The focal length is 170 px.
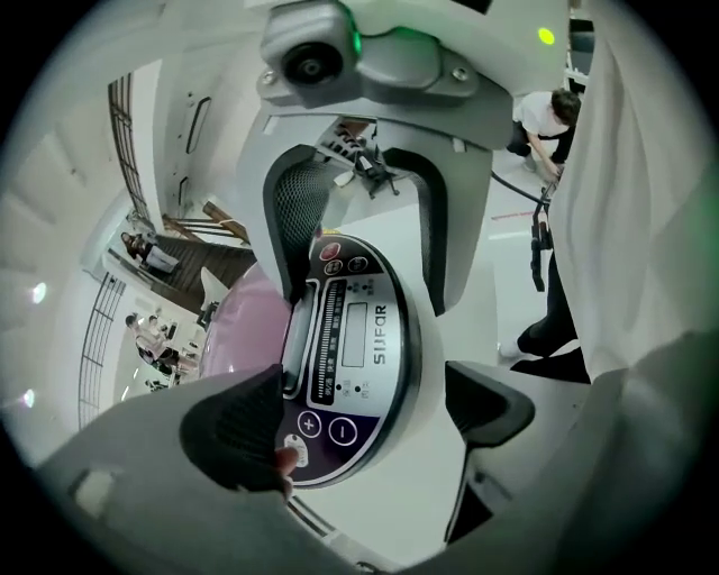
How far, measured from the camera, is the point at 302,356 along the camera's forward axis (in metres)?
0.10

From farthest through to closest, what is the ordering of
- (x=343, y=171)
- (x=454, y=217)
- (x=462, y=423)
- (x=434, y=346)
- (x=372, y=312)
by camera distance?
(x=434, y=346) → (x=343, y=171) → (x=372, y=312) → (x=454, y=217) → (x=462, y=423)

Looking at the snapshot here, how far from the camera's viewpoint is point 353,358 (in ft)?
0.30

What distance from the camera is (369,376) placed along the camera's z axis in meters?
0.08

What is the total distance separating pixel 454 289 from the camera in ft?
0.34

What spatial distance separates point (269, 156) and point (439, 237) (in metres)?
0.11

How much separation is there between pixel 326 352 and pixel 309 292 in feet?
0.16

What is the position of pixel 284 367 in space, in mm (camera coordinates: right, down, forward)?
(-50, 55, 97)

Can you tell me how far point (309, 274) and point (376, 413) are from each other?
0.11 m

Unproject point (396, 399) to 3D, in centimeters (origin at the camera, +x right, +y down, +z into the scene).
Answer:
(1.7, 6.0, 7.5)

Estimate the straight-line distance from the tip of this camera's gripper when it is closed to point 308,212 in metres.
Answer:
0.12

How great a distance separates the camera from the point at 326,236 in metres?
0.17

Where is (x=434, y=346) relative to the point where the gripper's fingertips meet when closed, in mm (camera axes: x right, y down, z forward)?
(106, 47, 137)

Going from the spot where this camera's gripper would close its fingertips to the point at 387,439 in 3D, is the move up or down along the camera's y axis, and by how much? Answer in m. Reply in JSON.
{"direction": "down", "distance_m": 0.029}

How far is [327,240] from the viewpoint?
0.16 m

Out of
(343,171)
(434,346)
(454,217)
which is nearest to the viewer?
(454,217)

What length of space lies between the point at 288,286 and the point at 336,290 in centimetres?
3.5

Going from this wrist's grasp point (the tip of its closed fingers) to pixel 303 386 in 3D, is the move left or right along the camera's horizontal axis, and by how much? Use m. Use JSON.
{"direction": "left", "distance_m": 0.043}

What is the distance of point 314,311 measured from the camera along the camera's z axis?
0.374 ft

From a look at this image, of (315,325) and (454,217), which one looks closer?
(454,217)

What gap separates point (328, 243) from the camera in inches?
6.13

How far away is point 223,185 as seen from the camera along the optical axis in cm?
287.6

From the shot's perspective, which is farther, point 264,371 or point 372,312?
point 372,312

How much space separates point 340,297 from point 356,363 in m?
0.04

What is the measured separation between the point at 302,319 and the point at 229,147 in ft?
12.78

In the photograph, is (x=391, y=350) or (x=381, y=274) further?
(x=381, y=274)

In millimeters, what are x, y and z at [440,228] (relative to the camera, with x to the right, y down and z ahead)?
(44, -31, 87)
